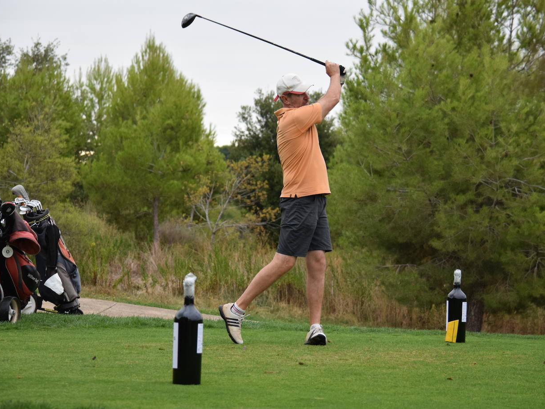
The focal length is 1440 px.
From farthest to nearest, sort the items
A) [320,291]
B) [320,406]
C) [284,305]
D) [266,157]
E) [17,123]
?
[266,157]
[17,123]
[284,305]
[320,291]
[320,406]

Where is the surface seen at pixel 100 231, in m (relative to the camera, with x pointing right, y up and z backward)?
(-4.85, -0.75, -40.66)

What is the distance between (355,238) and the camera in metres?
26.5

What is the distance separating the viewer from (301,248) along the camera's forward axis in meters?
10.8

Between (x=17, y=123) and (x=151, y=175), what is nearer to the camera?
(x=17, y=123)

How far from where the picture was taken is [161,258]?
31752mm

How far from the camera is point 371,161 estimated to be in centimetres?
2484

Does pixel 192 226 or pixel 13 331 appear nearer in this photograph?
pixel 13 331

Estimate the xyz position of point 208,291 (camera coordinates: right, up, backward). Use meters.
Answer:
(-1.23, -1.67, -27.80)

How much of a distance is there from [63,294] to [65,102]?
3944 cm

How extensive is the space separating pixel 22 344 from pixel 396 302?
1735cm

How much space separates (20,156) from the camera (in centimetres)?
3391

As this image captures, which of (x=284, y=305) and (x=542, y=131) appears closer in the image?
(x=542, y=131)

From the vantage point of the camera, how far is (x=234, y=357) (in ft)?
30.1

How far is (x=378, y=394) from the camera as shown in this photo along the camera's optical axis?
691 centimetres

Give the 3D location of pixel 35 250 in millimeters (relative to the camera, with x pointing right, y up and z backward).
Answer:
(-2210, -427, -13502)

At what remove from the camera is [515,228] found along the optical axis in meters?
22.4

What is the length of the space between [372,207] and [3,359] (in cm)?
1661

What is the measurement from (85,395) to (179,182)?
134 feet

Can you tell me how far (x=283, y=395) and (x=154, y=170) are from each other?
41.1 m

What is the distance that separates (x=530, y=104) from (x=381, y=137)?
251cm

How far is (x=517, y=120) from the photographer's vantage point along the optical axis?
75.3ft

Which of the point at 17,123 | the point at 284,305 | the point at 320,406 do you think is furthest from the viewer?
the point at 17,123
